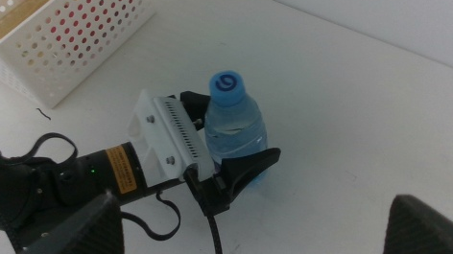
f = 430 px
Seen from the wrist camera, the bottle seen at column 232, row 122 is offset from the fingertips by 0.5 centimetres left.
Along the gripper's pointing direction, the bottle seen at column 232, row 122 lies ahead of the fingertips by 27.1 centimetres.
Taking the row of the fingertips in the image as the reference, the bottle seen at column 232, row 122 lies above it.
